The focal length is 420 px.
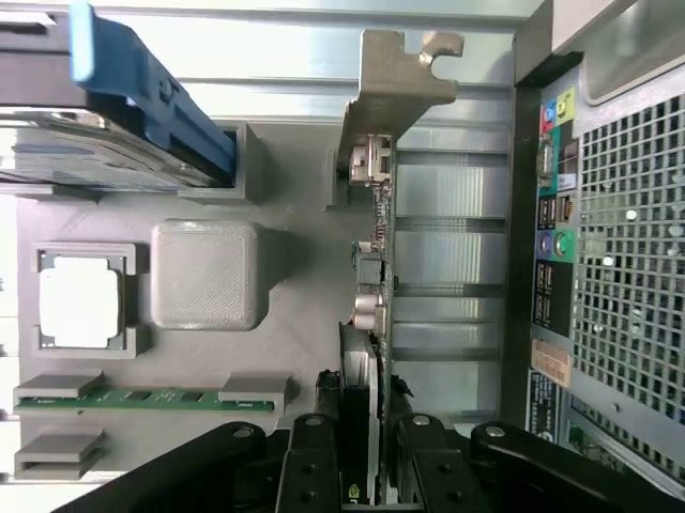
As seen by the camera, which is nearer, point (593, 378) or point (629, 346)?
point (629, 346)

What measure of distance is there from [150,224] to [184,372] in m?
0.089

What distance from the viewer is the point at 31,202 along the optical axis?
0.240m

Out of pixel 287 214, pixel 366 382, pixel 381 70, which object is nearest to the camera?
pixel 381 70

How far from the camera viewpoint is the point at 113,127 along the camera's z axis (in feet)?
0.345

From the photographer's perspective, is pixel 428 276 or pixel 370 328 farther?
pixel 428 276

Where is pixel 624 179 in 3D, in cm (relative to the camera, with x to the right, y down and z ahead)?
(11.4, -3.3, 16.7)

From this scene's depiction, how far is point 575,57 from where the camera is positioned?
196 mm

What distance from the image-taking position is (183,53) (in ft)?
0.807

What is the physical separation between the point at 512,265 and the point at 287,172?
139 millimetres

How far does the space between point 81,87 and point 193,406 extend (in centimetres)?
18.0

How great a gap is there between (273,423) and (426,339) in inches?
4.12

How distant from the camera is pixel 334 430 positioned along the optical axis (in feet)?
0.340

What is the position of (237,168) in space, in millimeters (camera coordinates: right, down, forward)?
(-51, -46, 206)

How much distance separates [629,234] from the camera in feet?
0.539

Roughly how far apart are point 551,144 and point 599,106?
1.49 inches

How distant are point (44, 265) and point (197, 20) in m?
0.165

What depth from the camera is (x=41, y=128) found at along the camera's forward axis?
0.104m

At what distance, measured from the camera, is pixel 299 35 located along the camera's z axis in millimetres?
246

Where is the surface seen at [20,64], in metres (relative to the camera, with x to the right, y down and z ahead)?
(-0.072, -0.044, 0.094)

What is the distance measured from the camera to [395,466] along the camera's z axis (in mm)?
114

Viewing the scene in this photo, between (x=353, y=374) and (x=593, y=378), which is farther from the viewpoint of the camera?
(x=593, y=378)

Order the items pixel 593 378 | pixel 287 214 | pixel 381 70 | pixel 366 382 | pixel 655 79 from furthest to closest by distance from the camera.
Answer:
pixel 287 214, pixel 593 378, pixel 655 79, pixel 366 382, pixel 381 70
